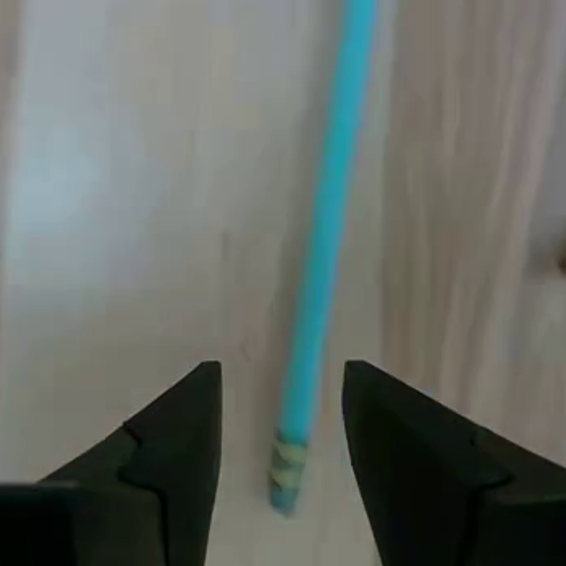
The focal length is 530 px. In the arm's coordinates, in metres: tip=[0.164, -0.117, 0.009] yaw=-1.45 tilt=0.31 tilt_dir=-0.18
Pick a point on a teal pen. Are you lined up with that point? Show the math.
Teal pen: at (301, 390)
Where the gripper would land: (272, 370)
Gap right in the picture ~ 0.006 m
Gap up in the picture ~ -0.005 m
Picture right, in the arm's axes = (cos(yaw), sin(yaw)) = (cos(-1.45), sin(-1.45)) = (0.121, -0.993)
Picture up, in the arm's axes = (-sin(yaw), cos(yaw)) = (0.993, 0.121)
Move = gap right * picture right + gap up * picture up = 0.006 * (0.121, -0.993) + (-0.005) * (0.993, 0.121) = (-0.004, -0.007) m
Goal = tip + move = (0.164, -0.117) + (-0.004, -0.007) = (0.160, -0.124) m
Distance to move = sqrt((-0.004)**2 + (-0.007)**2) = 0.008 m
Lined up (within 0.02 m)? 0.008 < 0.02, so yes
